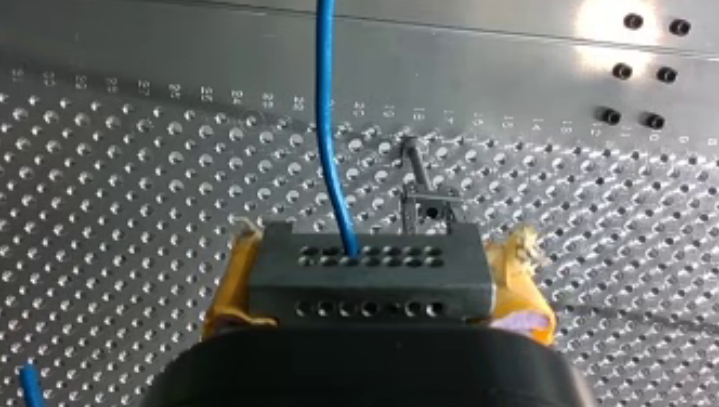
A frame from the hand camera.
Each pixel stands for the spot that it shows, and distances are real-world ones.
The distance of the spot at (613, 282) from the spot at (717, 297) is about 8.1 centimeters.
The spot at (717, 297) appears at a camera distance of 48.1 centimeters.
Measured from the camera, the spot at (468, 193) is 45.2 centimeters away.
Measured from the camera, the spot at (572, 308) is 48.4 centimeters away.
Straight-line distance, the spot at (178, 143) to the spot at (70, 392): 22.5 centimeters.
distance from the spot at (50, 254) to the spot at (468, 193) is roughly 30.0 centimeters
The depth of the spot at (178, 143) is 43.8 centimeters.
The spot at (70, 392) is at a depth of 50.7 centimeters.
